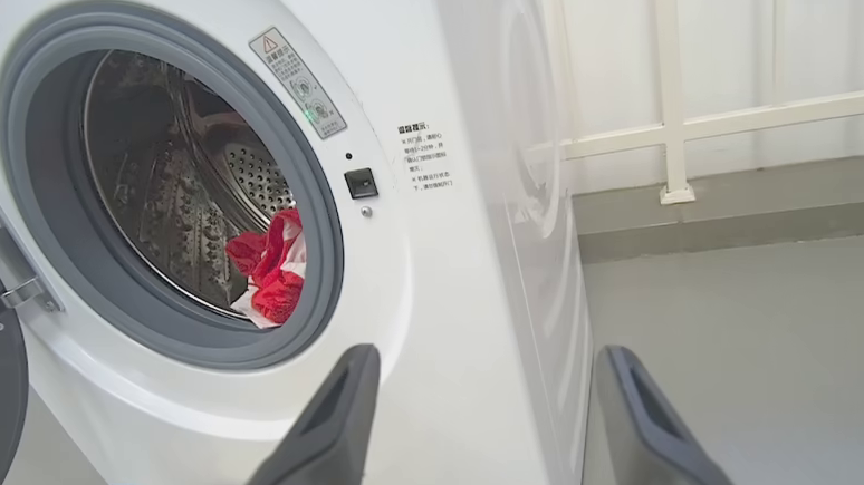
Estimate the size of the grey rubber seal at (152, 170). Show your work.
Real size ≈ 32.1 cm
Endpoints: (22, 40), (317, 335)
Size in the image = √((317 − 22)² + (335 − 40)²) = 417 px
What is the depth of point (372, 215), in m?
0.410
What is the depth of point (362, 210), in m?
0.407
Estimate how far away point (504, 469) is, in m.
0.485
